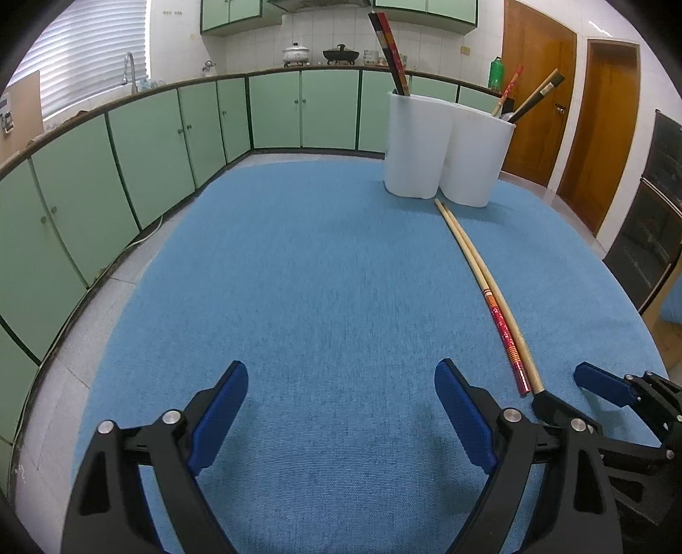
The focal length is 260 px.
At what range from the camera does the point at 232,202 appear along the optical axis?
0.274 m

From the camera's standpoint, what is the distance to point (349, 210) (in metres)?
0.261

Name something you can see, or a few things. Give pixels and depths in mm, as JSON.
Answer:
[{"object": "holder", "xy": [453, 149], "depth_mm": 246}]

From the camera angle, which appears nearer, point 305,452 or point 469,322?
point 305,452

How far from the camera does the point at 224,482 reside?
0.300ft

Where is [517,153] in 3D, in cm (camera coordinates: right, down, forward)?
(179.2, -137.9, 193.0)

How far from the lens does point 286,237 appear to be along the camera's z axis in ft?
0.739

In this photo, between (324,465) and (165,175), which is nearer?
(324,465)

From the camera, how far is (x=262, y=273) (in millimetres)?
192

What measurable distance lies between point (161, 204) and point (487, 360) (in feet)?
5.085

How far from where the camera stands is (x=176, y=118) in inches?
39.28

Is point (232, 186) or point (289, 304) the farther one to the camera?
point (232, 186)

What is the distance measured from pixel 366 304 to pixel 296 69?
2.128 m

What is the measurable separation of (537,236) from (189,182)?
1.663 m

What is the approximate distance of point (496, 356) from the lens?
5.74 inches

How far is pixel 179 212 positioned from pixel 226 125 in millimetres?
793

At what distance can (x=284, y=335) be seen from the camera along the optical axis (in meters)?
0.155

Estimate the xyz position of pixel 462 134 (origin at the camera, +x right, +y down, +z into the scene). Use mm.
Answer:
(132, -169, 224)
